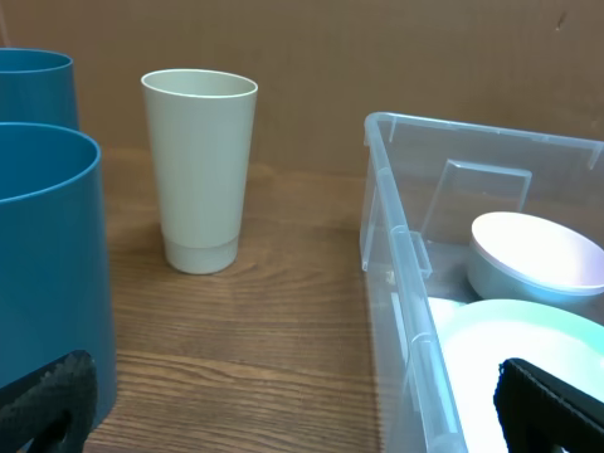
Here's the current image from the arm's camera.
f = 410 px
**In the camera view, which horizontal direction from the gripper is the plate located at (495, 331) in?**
right

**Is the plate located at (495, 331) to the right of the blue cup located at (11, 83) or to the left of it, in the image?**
right

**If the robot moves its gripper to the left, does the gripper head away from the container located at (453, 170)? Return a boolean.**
true

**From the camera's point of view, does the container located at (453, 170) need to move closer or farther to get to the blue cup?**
closer

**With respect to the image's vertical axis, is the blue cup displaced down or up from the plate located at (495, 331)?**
up

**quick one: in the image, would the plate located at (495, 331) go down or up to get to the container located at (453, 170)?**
up

